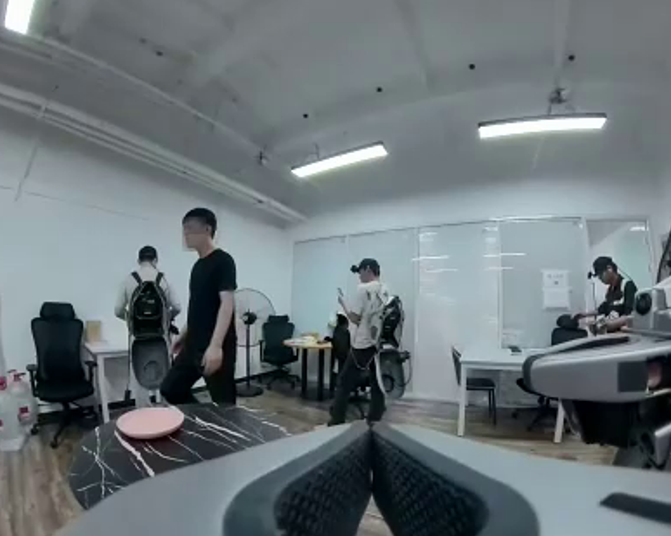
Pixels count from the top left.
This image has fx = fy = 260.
what is distance of pixel (x=574, y=96) to the camera
Report lengths in feet. Just the number.
6.5
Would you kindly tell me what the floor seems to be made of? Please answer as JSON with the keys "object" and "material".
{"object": "floor", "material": "wood or wood-look planks"}
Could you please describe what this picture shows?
It shows a bright white room with desks, office chairs and a standing fan, where four people are standing or walking, seen from behind a gripper's dark textured jaws.
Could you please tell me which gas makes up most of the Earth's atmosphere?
Nitrogen.
Which has the larger distance to the camera, pixel (x=390, y=389) or the table near (x=210, y=439)?
pixel (x=390, y=389)
